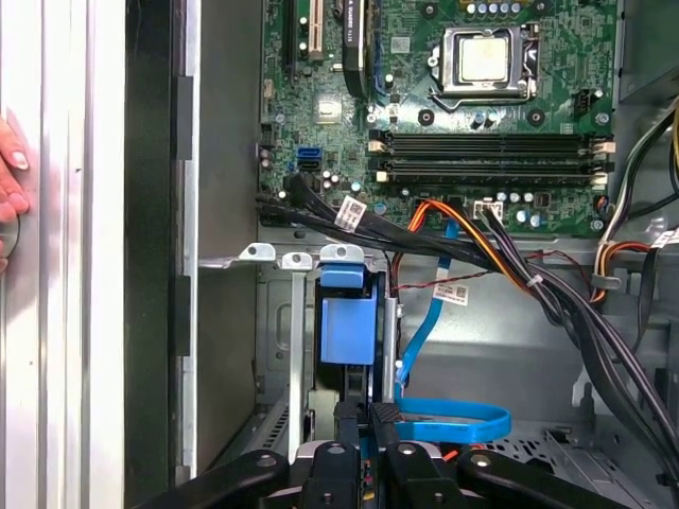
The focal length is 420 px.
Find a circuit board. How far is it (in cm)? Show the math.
Position in the image: (310, 110)
Opposite edges: (261, 107), (611, 118)
Size in the image = √((611 − 261)² + (118 − 107)²) = 350 px
Real size ≈ 24.6 cm
Depth = focal length × real size / size in the image = 420 × 24.6 / 350 = 29.5 cm
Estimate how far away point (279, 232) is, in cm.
32.3
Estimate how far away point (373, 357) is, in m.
0.173
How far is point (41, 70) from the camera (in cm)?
35.3
